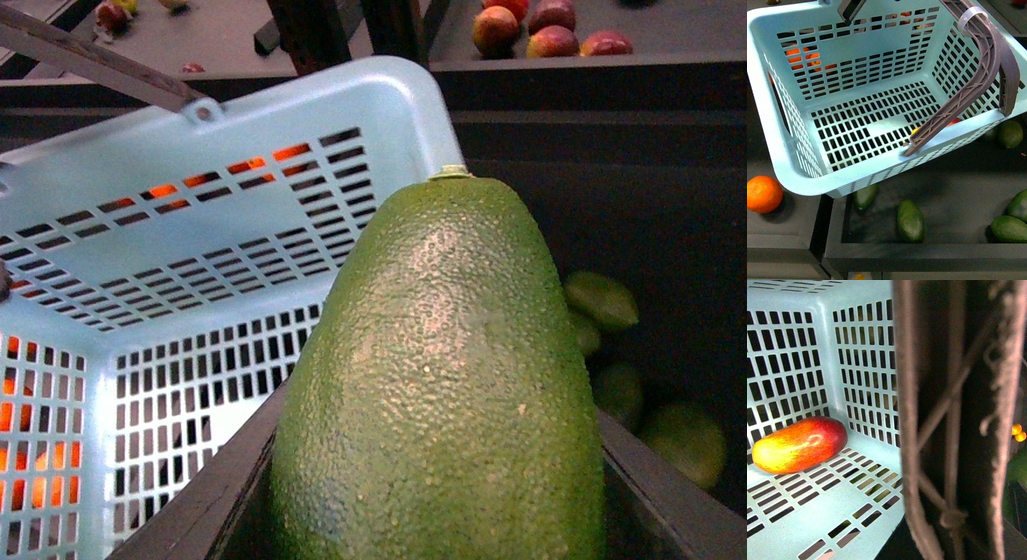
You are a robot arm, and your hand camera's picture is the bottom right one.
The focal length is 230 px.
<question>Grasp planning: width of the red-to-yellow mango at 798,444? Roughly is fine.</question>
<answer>0.06 meters</answer>
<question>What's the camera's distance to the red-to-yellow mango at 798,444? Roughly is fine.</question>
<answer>0.27 meters</answer>
